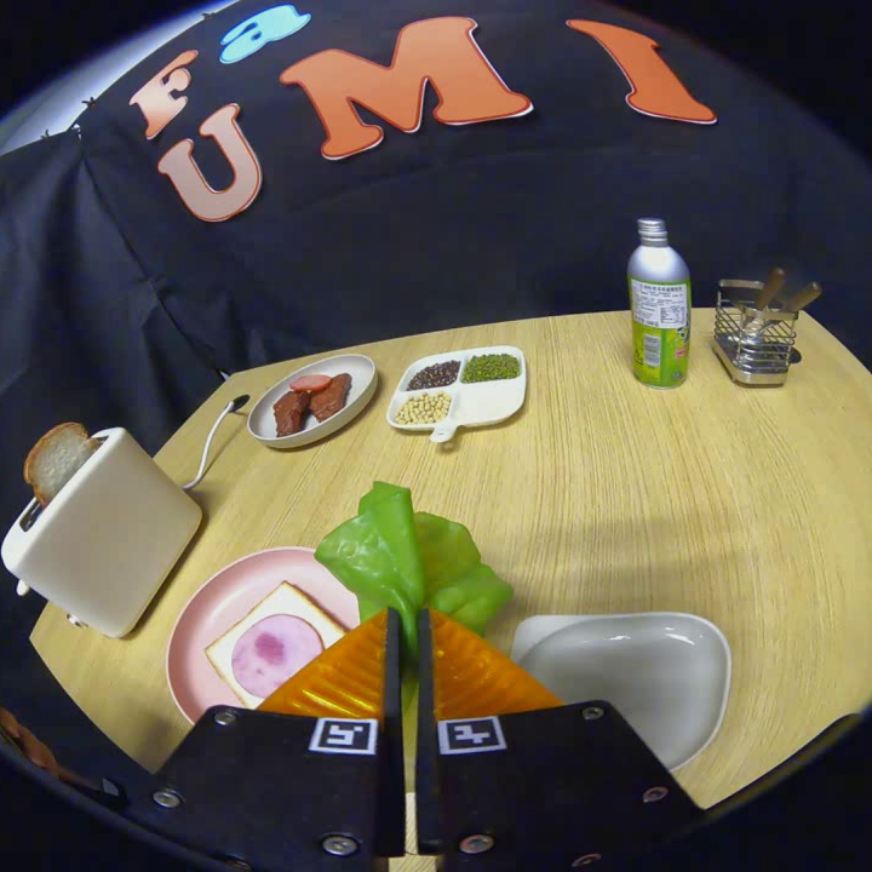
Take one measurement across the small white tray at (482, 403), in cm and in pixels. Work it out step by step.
Actual size ≈ 16.0 cm
Opposite edges: (389, 406), (526, 384)
Size in pixels = sqrt((526 - 389)^2 + (406 - 384)^2) = 139 px
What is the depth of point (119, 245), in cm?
75.0
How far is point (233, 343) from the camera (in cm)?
101.2
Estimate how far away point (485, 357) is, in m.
0.479
